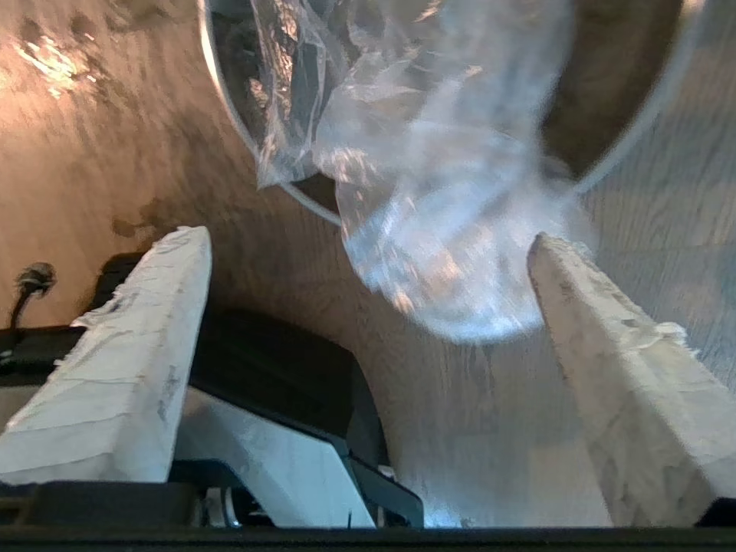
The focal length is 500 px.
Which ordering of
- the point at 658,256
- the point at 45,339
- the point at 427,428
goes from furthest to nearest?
1. the point at 427,428
2. the point at 658,256
3. the point at 45,339

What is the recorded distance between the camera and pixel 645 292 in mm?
651

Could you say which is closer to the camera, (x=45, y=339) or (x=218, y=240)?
(x=45, y=339)

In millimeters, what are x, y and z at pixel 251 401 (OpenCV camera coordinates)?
(-97, 104, 403)

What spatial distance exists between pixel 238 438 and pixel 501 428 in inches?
19.96

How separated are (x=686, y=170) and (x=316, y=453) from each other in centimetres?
49.5

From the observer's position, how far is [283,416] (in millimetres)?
416

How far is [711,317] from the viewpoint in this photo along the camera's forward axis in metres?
0.675

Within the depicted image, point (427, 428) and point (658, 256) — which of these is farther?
point (427, 428)

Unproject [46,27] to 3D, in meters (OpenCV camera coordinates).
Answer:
(-0.319, -0.246, 0.464)

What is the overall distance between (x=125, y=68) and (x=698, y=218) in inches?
25.77

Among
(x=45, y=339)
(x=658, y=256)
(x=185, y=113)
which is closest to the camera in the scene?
(x=45, y=339)

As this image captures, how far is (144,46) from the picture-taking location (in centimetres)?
47.6

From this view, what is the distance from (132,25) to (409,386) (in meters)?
0.571

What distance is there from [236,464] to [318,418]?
0.266ft

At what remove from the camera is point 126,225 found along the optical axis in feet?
1.907

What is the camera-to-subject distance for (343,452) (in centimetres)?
44.2

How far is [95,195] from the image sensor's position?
558 millimetres

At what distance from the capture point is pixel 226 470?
42.7 cm

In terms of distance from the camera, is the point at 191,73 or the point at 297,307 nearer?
the point at 191,73

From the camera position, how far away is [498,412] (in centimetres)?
76.8

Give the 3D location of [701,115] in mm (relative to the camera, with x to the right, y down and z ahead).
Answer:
(341, -165, 533)

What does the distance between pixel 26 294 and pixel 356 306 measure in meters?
0.375
